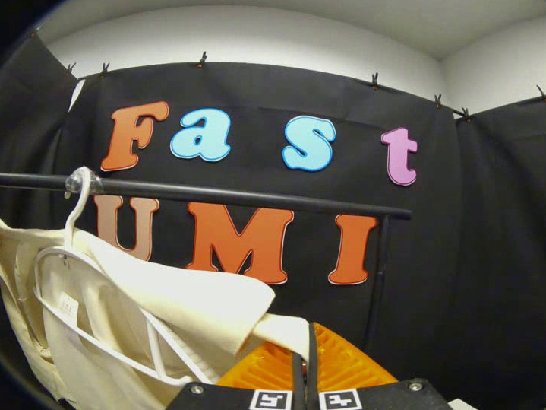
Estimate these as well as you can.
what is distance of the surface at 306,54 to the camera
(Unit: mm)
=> About 1137 mm
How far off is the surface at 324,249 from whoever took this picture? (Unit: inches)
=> About 32.5 in
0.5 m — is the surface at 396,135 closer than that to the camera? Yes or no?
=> No
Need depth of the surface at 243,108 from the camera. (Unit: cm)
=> About 89.3 cm
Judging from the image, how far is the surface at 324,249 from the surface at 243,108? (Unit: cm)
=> About 69.3 cm
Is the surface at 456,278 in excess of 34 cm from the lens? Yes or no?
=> Yes
